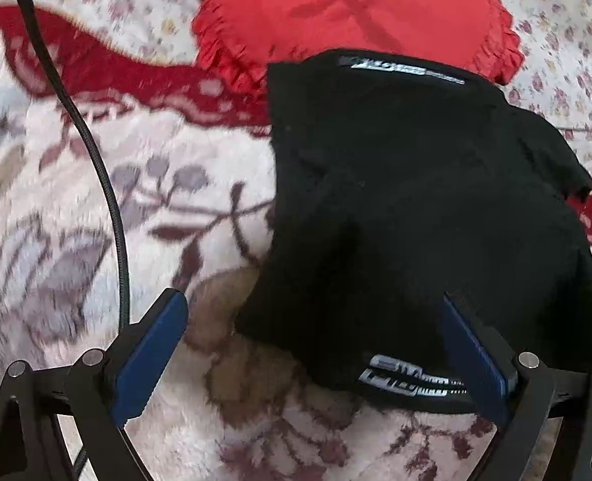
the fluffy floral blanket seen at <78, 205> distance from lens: 0.171 m
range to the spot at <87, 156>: 0.202 m
